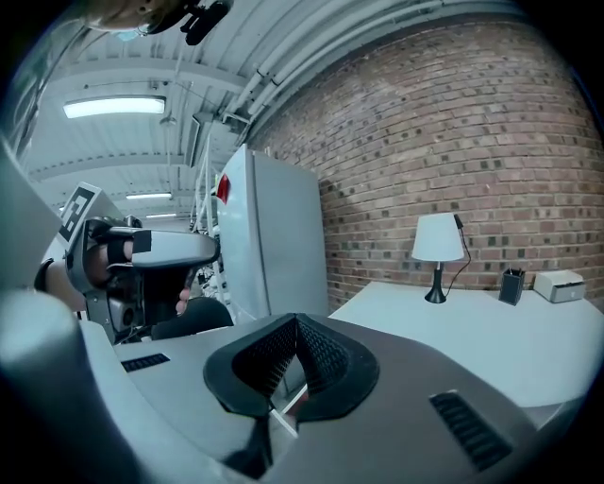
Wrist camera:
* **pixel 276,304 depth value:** 66.8 cm.
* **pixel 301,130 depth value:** 106.1 cm.
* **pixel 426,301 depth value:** 46.6 cm.
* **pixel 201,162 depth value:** 206.5 cm.
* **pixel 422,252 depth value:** 44.0 cm.
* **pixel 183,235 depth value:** 10.3 cm.
